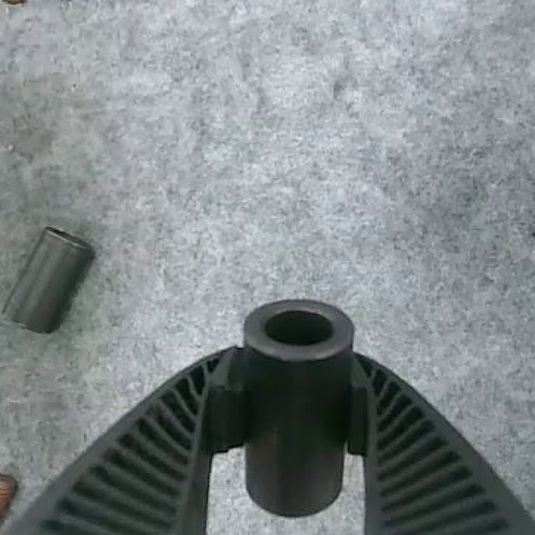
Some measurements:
**Question:** how big is the spare sleeve lengthwise
Measure in inches. Digits only.
**Answer:** 1.4

